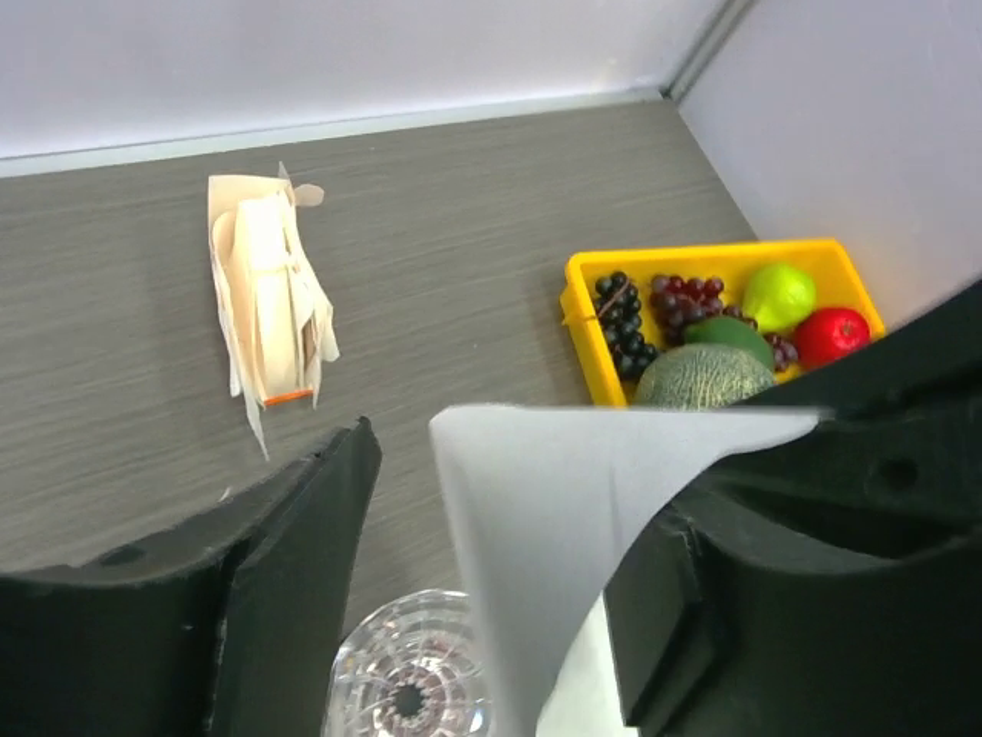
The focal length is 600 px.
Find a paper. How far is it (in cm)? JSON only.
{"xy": [273, 306], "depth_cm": 43.5}
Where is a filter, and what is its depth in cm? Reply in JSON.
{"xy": [407, 679], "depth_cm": 32.5}
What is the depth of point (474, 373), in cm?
56.6
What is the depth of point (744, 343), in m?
0.55
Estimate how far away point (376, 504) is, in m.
0.49
